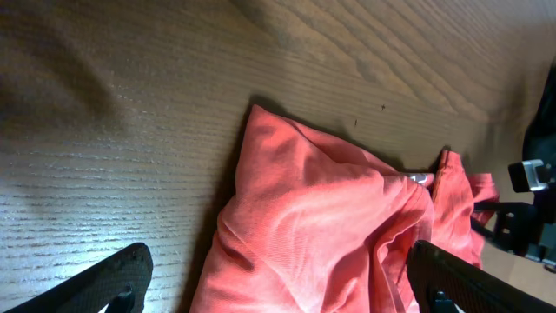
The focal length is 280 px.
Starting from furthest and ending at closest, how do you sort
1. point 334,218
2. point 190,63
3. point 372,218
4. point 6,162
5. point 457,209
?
point 457,209
point 372,218
point 334,218
point 190,63
point 6,162

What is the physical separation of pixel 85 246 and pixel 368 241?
0.217 meters

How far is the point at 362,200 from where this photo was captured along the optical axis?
0.220 metres

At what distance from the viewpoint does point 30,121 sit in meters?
0.116

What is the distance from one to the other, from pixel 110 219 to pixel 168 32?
0.324ft

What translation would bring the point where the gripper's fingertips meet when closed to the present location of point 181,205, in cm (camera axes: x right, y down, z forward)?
(-5.7, -0.5, 6.9)

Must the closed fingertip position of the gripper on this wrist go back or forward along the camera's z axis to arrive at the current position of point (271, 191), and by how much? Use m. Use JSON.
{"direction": "forward", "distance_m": 0.079}

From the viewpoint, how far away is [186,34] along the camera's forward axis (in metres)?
0.145

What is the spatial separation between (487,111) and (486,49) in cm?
9.8

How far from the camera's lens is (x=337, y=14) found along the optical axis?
0.202m

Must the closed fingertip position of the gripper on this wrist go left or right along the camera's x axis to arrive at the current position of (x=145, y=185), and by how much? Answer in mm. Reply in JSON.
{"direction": "left", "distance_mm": 71}

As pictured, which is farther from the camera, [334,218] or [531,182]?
[531,182]

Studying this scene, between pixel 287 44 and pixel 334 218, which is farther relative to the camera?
pixel 334 218

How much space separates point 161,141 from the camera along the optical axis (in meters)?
0.149

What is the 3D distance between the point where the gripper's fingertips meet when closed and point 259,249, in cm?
8.0

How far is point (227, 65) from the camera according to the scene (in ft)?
0.530

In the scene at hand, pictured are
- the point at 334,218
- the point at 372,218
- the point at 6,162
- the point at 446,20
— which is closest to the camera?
the point at 6,162

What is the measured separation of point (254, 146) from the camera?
0.567 feet

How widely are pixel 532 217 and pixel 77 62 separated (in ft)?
1.559

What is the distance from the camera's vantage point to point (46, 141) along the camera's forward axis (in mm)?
120

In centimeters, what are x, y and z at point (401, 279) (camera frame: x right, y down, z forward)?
(11.6, 11.8, 26.8)

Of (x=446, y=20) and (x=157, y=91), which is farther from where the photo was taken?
(x=446, y=20)

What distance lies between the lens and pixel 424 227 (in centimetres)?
28.6

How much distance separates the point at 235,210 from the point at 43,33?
0.120 meters

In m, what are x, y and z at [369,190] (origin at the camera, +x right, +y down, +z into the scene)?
(0.069, 0.027, 0.219)

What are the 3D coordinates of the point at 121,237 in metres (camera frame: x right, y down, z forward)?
(-0.084, 0.043, 0.148)

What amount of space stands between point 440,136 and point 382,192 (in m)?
0.168
